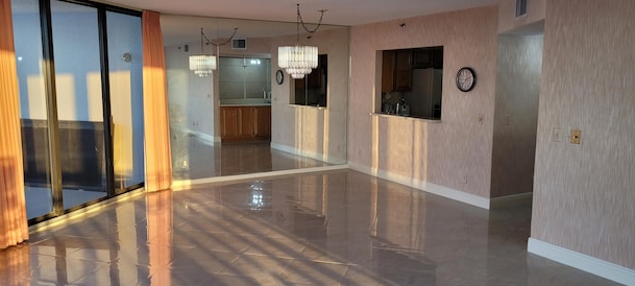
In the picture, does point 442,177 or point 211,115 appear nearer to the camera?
point 442,177

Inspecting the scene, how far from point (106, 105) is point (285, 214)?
8.46ft

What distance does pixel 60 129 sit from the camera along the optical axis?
5.46 meters

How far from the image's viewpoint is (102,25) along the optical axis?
579 centimetres

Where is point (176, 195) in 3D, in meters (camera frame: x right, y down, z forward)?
(-1.90, 0.71, 6.50)

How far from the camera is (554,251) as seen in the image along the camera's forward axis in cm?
421

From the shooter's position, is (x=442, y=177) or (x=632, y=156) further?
(x=442, y=177)

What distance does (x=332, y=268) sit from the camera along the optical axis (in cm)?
399

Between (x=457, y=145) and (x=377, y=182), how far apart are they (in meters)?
1.52

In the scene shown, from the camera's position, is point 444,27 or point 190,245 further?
point 444,27

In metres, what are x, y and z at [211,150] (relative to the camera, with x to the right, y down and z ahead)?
(-1.83, 0.13, 8.29)

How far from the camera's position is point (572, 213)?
4.04 m

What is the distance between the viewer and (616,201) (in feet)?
12.1

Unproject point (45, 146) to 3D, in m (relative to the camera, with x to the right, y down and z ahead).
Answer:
(-2.89, 0.04, 5.13)

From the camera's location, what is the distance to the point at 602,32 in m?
3.71

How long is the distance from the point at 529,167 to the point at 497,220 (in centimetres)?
118

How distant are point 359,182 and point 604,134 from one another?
401 centimetres

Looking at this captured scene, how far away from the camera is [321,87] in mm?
8974

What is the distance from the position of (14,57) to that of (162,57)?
2.20 metres

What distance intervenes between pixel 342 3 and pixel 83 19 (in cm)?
303

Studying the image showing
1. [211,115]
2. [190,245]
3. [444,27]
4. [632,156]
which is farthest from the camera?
[211,115]

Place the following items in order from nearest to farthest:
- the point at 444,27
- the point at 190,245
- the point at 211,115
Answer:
the point at 190,245, the point at 444,27, the point at 211,115

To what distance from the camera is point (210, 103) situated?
791 cm
